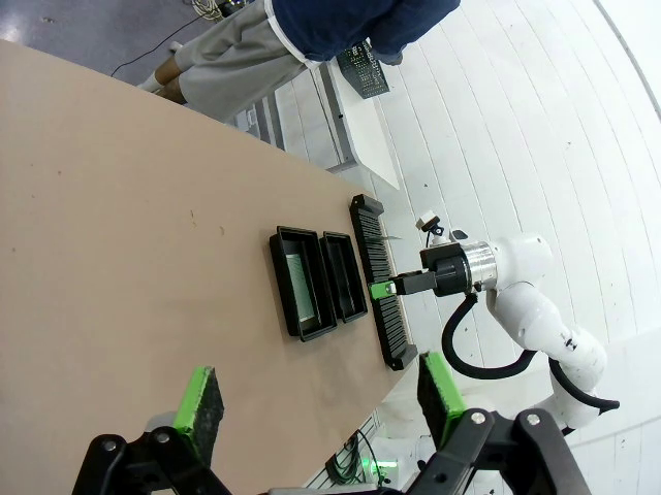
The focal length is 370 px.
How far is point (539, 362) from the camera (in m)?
1.760
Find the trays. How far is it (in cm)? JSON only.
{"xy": [310, 285], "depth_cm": 68.0}
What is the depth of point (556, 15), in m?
1.729
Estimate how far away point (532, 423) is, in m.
0.087
